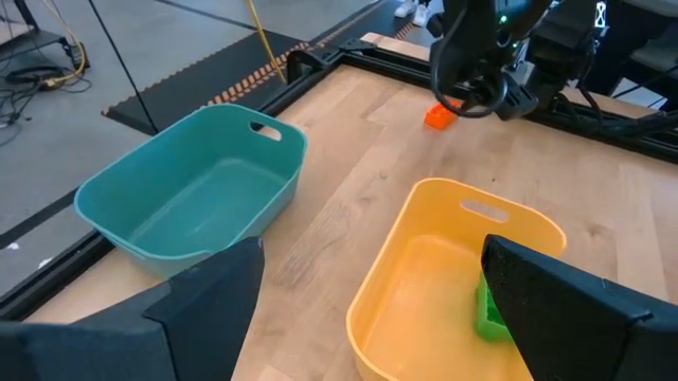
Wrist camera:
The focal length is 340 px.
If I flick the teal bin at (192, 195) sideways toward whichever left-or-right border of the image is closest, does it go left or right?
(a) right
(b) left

b

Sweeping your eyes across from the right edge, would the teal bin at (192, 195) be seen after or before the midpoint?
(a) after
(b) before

a

